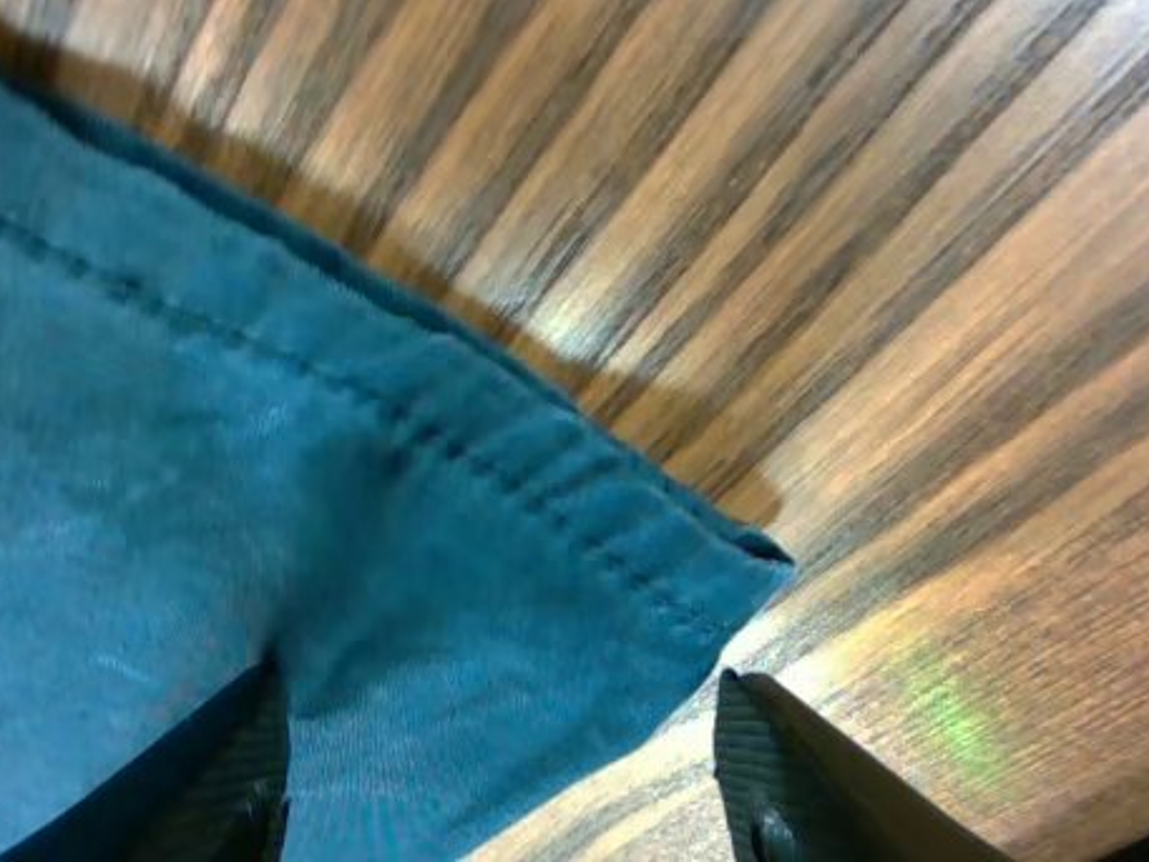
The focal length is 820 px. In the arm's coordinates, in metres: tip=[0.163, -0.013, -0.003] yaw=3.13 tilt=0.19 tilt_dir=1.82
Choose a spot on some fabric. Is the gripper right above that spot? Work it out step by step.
Fabric: pixel (129, 458)
Where the gripper would land: (517, 667)
Offset right in the picture: about -0.039 m
Offset up in the picture: about 0.032 m
Picture right, in the arm's axes = (cos(yaw), sin(yaw)) = (cos(3.13), sin(3.13)) = (-1.000, 0.012)
Picture up, in the arm's axes = (-sin(yaw), cos(yaw)) = (-0.012, -1.000)
Move = offset right * picture right + offset up * picture up = -0.039 * (-1.000, 0.012) + 0.032 * (-0.012, -1.000) = (0.039, -0.032) m
Goal = tip + move = (0.163, -0.013) + (0.039, -0.032) = (0.202, -0.045) m
Distance to move = sqrt(0.039^2 + (-0.032)^2) = 0.050 m
Lined up (within 0.02 m)? 0.050 >= 0.02, so no
